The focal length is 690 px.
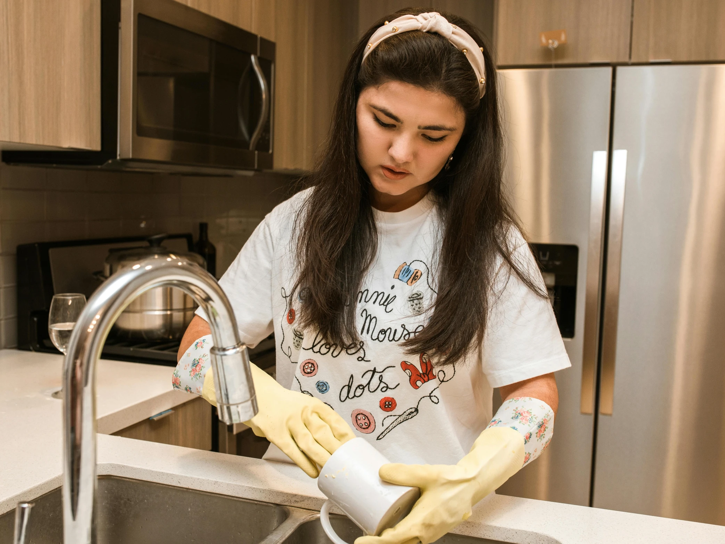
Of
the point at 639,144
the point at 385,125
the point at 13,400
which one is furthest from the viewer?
the point at 639,144

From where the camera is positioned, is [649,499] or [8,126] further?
[649,499]

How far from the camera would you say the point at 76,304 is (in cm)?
135

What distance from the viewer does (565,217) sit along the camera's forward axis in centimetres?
186

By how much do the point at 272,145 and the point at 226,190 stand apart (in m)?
0.45

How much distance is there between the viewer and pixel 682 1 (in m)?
1.90

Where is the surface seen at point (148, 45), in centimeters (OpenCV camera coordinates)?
(-48, -51, 157)

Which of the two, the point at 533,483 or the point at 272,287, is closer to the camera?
the point at 272,287

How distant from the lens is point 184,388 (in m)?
0.97

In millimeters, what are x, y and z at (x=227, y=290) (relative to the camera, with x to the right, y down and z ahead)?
(-219, 30, 1118)

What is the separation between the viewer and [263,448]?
6.35 ft

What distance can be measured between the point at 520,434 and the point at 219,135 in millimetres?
1269

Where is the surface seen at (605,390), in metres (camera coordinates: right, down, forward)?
(0.66, 0.32, 1.86)

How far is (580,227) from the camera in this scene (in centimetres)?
185

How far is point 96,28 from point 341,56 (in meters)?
1.30

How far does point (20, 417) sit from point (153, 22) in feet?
2.98

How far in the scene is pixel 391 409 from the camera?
1034 mm

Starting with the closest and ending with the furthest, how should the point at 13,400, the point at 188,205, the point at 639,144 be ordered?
the point at 13,400, the point at 639,144, the point at 188,205

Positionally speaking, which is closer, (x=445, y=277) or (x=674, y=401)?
(x=445, y=277)

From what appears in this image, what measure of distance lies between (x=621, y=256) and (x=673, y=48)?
0.62 m

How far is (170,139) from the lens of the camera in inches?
64.8

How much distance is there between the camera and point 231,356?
1.63ft

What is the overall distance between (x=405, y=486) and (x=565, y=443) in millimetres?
1307
